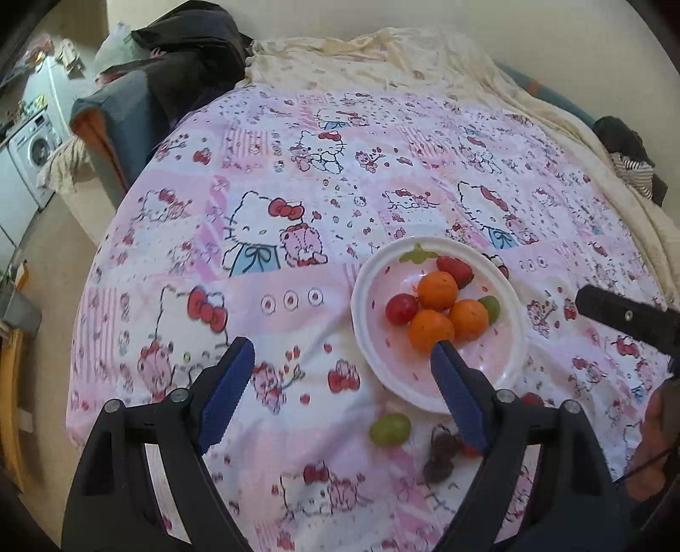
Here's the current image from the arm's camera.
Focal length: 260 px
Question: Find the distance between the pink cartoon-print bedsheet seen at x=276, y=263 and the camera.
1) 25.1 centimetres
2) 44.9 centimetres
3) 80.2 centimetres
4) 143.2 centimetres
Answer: 1

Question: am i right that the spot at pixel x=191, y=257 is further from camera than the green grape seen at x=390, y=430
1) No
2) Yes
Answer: 2

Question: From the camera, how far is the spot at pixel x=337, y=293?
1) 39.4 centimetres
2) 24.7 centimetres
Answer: 2

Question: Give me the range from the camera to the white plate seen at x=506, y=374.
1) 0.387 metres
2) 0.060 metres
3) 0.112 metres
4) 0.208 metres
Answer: 4

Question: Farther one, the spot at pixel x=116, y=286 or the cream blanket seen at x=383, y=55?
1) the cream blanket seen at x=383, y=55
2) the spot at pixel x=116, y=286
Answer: 1

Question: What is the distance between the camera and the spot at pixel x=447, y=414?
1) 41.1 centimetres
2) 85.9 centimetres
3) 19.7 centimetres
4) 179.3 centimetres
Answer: 3

